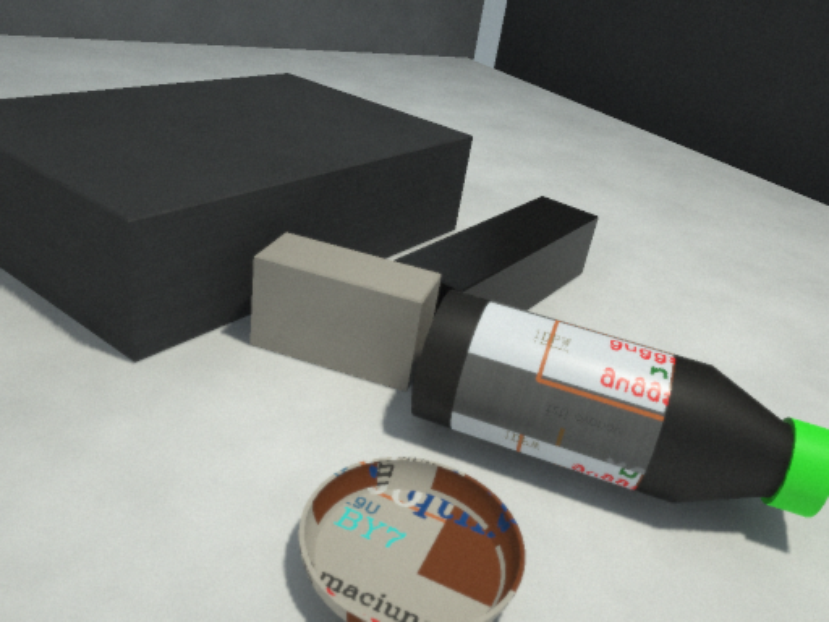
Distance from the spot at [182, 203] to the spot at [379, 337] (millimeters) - 88 mm
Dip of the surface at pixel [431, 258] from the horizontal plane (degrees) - 0°
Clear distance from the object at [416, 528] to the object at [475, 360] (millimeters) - 20 mm
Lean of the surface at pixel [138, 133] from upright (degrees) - 90°
